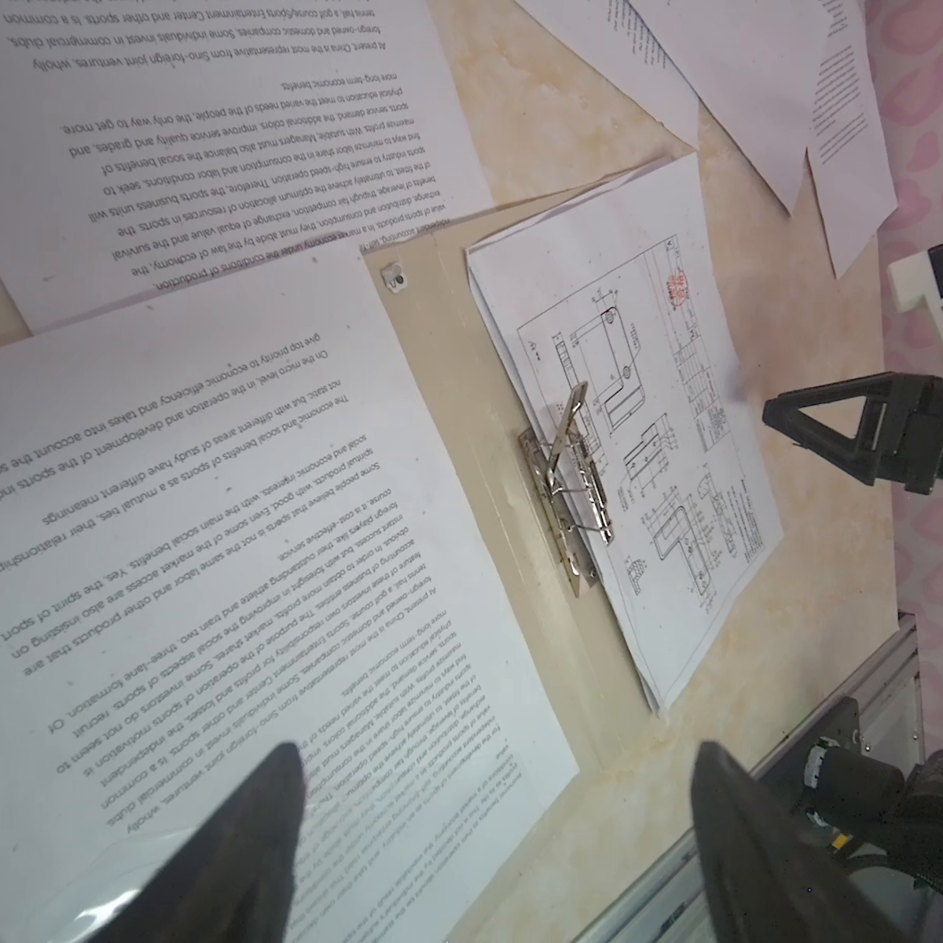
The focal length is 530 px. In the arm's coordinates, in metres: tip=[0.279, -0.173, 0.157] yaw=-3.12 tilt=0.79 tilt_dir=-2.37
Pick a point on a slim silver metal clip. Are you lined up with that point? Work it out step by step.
Slim silver metal clip: at (566, 489)
Spot straight below the gripper: (270, 618)
Gap right in the picture: about 0.159 m
Gap up in the picture: about 0.049 m
Picture right, in the arm's axes = (cos(yaw), sin(yaw)) = (cos(-3.12), sin(-3.12)) = (-1.000, -0.022)
Picture up, in the arm's axes = (-sin(yaw), cos(yaw)) = (0.022, -1.000)
Move = gap right * picture right + gap up * picture up = 0.159 * (-1.000, -0.022) + 0.049 * (0.022, -1.000) = (-0.158, -0.052) m
New position = tip + move = (0.279, -0.173) + (-0.158, -0.052) = (0.121, -0.225) m
Length of the move = sqrt((-0.158)^2 + (-0.052)^2) = 0.166 m
Lined up (within 0.02 m)? 0.166 >= 0.02, so no
